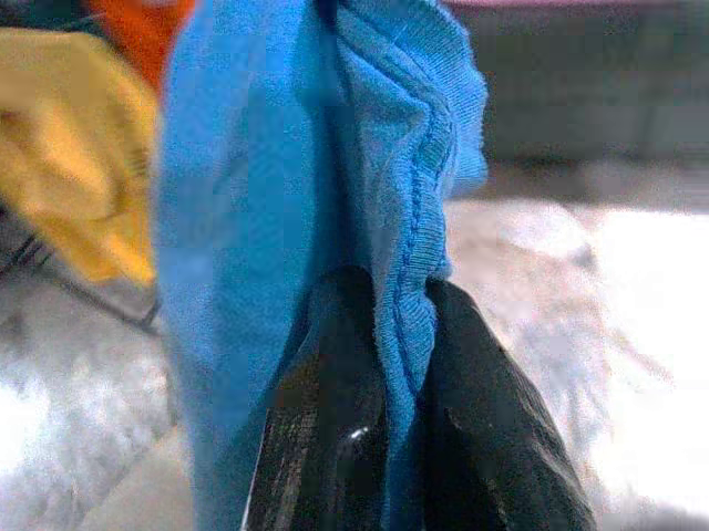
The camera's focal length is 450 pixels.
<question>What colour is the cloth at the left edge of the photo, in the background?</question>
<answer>The cloth at the left edge is yellow.</answer>
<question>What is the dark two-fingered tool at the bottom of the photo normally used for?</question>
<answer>Gripping and picking things up</answer>
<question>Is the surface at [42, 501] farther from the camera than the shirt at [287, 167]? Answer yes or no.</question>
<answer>Yes</answer>
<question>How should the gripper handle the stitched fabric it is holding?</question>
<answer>Keep a firm but gentle grip on the cloth and move it slowly so it doesn't slip or snag.</answer>
